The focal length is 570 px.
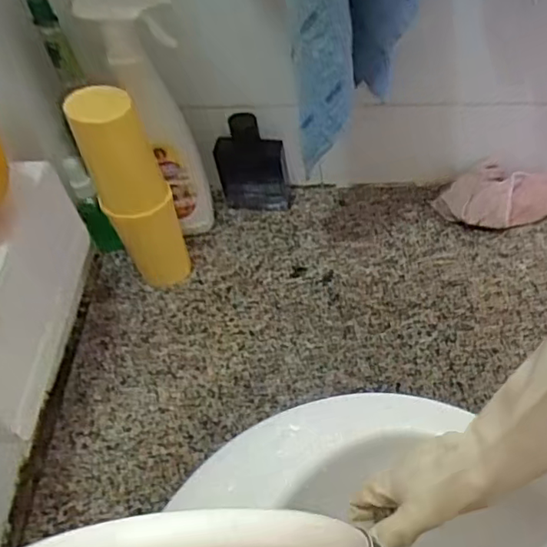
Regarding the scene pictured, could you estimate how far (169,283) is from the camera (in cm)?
76.7

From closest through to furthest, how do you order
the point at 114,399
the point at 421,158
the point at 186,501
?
1. the point at 186,501
2. the point at 114,399
3. the point at 421,158

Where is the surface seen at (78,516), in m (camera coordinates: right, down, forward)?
(-0.173, 0.225, 0.549)

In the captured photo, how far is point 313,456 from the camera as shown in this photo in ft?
1.772

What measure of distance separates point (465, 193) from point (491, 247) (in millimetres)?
86

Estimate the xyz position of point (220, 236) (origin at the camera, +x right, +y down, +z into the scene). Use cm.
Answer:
(-5.9, -3.9, 80.6)

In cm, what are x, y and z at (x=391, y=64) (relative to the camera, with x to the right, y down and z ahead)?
(13.5, -22.0, 67.4)

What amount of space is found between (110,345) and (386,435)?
328 mm

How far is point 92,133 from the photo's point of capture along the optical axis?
61.2cm

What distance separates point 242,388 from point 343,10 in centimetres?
36.7

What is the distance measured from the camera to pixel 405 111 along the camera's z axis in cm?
76.6

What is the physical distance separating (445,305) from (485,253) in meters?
0.109

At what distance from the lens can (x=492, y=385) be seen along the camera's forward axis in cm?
57.9

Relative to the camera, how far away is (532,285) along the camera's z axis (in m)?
0.676

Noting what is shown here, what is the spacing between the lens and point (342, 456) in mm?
539

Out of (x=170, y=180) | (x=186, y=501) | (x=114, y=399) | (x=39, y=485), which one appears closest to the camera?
(x=186, y=501)

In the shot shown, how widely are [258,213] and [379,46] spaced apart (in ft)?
0.898

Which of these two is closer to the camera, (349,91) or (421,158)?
(349,91)

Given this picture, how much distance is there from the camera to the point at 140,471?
57.5 centimetres

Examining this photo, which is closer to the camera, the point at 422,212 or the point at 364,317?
the point at 364,317

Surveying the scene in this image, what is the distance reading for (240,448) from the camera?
0.562 meters

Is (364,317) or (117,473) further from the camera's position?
(364,317)

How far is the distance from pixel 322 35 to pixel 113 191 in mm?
250
